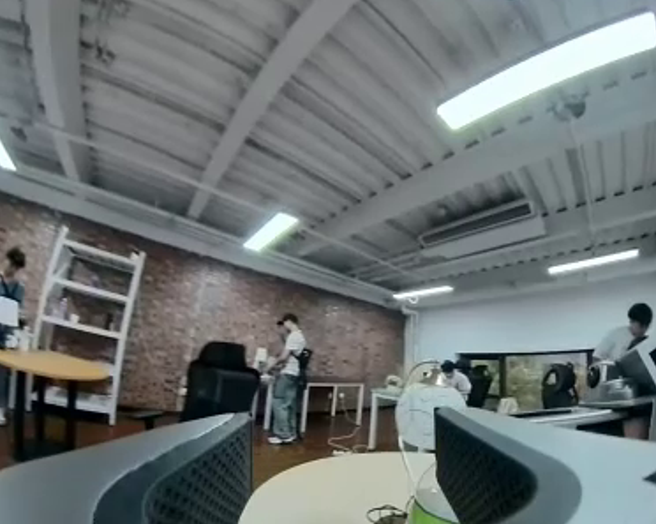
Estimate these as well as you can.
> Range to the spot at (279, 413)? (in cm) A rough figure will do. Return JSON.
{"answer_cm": 309}
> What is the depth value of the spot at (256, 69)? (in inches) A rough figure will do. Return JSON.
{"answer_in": 68}
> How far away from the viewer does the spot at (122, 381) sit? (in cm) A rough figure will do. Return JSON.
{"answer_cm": 289}
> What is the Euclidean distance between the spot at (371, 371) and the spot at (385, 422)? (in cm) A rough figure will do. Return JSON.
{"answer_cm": 148}
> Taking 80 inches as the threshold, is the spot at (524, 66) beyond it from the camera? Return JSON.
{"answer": false}
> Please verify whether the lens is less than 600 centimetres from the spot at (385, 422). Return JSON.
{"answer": true}
